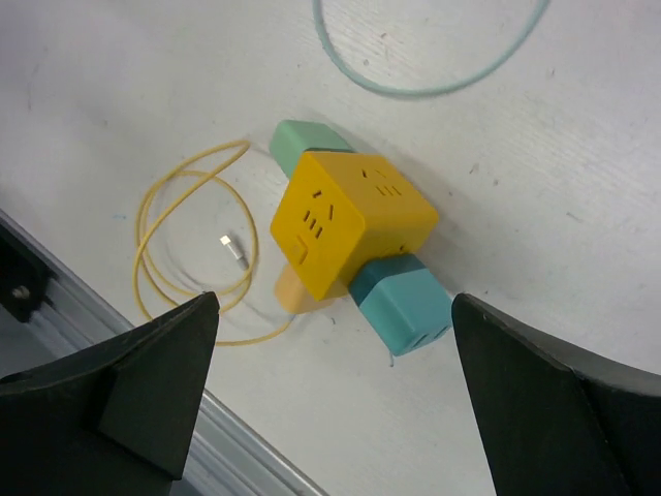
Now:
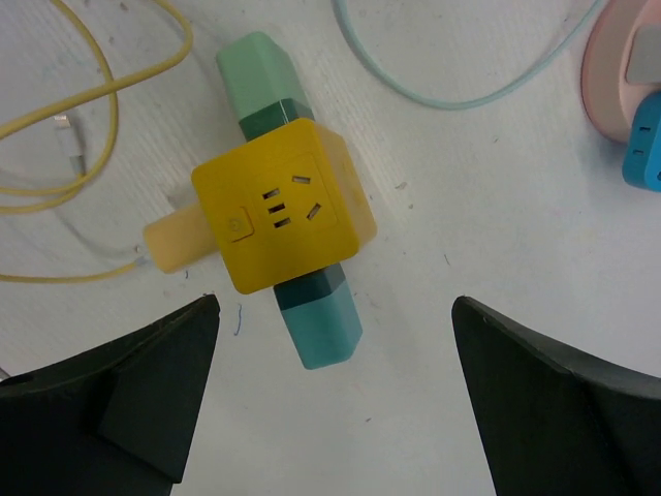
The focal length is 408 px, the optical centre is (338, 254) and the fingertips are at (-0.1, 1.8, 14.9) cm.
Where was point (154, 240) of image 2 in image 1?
[281, 291]
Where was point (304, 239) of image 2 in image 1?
[333, 236]
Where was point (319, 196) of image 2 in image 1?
[330, 199]
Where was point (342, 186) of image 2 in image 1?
[350, 184]
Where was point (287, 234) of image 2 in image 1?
[324, 239]
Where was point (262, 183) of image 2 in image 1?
[300, 211]
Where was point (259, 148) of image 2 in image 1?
[292, 188]
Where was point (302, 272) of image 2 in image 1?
[340, 263]
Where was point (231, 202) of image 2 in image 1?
[290, 235]
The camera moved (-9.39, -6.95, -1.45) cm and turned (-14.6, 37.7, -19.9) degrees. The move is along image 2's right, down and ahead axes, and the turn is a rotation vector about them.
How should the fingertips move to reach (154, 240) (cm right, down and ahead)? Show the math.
In image 1: (281, 291)
Lens distortion: small
Corrected for the turn = (281, 291) rotated by (14.6, -37.7, 19.9) degrees = (-72, 83)
Parallax in x = -72 - 154 = -226 px
Pixels from centre = -72 - 338 = -410 px
Depth = (focal length * move right - pixels from centre * move ahead) / parallax = (408 * (-9.39) - (-410) * (-1.45)) / (-226) = (-3831.12 - 594.5) / (-226) = -4425.62 / (-226) = 19.6 cm
Right of the camera = (x - centre x) * depth / focal length = (154 - 338) * 19.6 / 408 = -8.8 cm
Down from the camera = (y - centre y) * depth / focal length = (240 - 254) * 19.6 / 408 = -0.7 cm
From the fingertips = (right, down, depth) - fingertips = (-8.8, -0.7, 19.6) - (-0.1, 1.8, 14.9) = (-8.7, -2.5, 4.7) cm
Between the fingers? no
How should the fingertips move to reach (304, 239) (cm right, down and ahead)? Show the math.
In image 1: (333, 236)
Lens distortion: small
Corrected for the turn = (333, 236) rotated by (14.6, -37.7, 19.9) degrees = (43, 47)
Parallax in x = 43 - 304 = -261 px
Pixels from centre = 43 - 338 = -295 px
Depth = (focal length * move right - pixels from centre * move ahead) / parallax = (408 * (-9.39) - (-295) * (-1.45)) / (-261) = (-3831.12 - 427.75) / (-261) = -4258.87 / (-261) = 16.3 cm
Right of the camera = (x - centre x) * depth / focal length = (304 - 338) * 16.3 / 408 = -1.4 cm
Down from the camera = (y - centre y) * depth / focal length = (239 - 254) * 16.3 / 408 = -0.6 cm
From the fingertips = (right, down, depth) - fingertips = (-1.4, -0.6, 16.3) - (-0.1, 1.8, 14.9) = (-1.3, -2.4, 1.4) cm
Between the fingers? no
